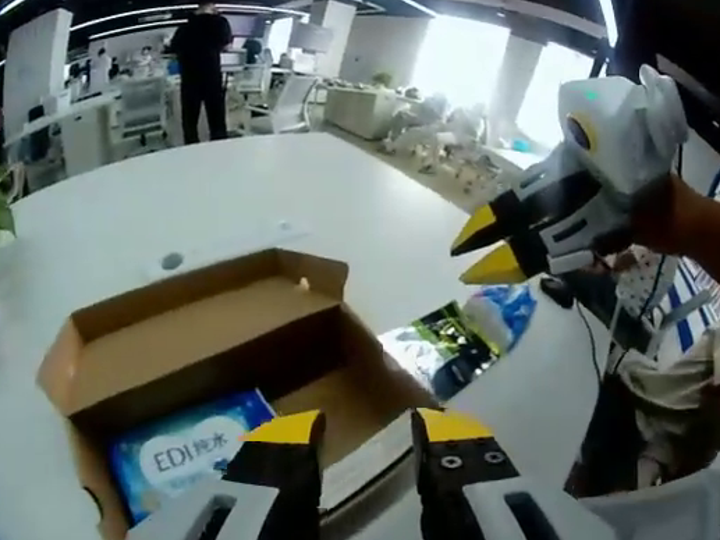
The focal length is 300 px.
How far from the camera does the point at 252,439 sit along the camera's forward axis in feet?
0.247

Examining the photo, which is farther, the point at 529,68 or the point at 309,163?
the point at 529,68

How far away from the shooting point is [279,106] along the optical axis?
202.5 cm

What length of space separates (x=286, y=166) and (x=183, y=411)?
2.212 feet

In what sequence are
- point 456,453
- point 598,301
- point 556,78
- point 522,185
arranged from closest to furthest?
point 456,453 → point 522,185 → point 598,301 → point 556,78

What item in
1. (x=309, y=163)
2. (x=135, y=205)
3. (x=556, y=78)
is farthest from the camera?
(x=556, y=78)

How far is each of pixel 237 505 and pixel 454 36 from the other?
5.667 m

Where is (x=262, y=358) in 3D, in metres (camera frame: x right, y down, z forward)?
(-0.091, 0.081, 0.253)

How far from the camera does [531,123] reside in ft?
11.331

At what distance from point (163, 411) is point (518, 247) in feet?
1.046

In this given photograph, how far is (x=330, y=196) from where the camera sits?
652 mm

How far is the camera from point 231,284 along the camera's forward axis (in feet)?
1.179

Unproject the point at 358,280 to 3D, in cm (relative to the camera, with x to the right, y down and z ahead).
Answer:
(-0.2, 1.6, 45.5)

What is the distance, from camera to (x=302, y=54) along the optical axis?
2.798 meters

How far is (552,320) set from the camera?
484 mm

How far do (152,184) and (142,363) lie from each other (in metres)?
0.559

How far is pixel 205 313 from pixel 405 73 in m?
5.599

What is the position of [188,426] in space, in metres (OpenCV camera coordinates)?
(-0.156, 0.138, 0.203)

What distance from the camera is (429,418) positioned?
0.099 meters

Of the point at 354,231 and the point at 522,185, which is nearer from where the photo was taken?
the point at 522,185

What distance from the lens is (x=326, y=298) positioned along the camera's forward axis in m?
0.302

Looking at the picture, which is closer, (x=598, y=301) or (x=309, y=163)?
(x=309, y=163)

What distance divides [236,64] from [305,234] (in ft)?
10.201
